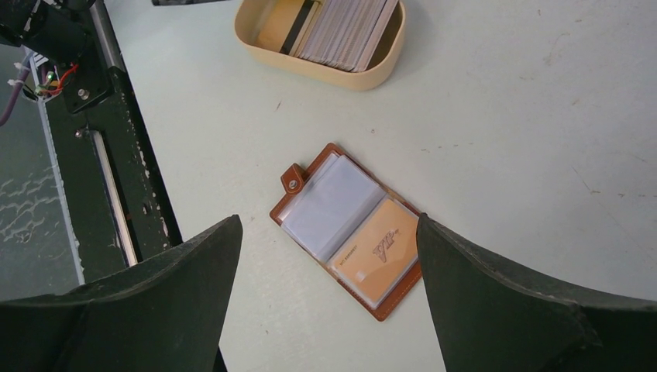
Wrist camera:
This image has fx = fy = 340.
For alignment with the orange card @ [373, 261], what lateral step should the arm take (cm)? No need to be exact. Digits only. Positive means right.
4
From the tips of the fingers, how far forward along the approach axis is the orange card @ [373, 261] (cm)? No need to be exact. Digits only.
6
